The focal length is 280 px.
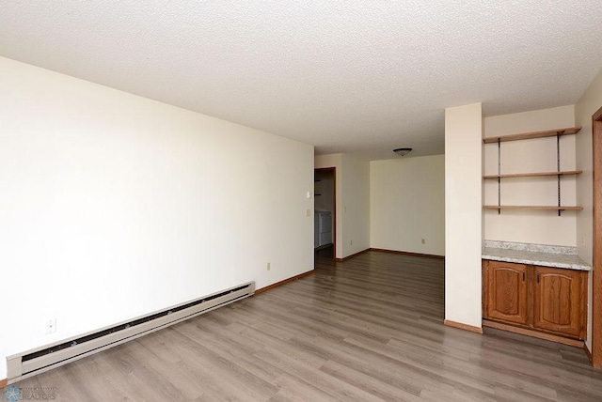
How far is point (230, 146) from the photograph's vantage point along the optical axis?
12.0 ft

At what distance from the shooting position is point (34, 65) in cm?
210

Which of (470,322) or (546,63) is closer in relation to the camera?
(546,63)

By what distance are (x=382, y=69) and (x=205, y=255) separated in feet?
8.90

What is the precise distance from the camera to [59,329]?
2248 millimetres

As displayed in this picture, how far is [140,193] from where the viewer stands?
274 cm

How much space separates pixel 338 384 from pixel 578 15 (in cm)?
271

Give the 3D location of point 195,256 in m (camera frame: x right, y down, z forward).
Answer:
(-1.23, 0.65, 3.24)

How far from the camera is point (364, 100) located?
2.79m

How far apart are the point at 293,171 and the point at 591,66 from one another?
138 inches

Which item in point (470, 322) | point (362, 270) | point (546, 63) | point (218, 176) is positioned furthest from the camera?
point (362, 270)

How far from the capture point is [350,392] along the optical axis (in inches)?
77.3

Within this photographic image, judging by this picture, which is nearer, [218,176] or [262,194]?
[218,176]

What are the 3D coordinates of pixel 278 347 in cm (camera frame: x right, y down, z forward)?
(-21, 136, 258)

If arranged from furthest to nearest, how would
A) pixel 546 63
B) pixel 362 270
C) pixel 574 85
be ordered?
pixel 362 270, pixel 574 85, pixel 546 63

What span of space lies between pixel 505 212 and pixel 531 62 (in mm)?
1895

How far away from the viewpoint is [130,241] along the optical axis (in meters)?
2.67

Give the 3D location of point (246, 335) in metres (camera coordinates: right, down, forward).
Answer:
(-0.54, 1.35, 2.79)

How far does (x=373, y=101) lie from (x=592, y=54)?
1.56m

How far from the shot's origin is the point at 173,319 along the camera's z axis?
9.77ft

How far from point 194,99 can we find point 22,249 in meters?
1.86

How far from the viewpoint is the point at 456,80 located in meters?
2.33
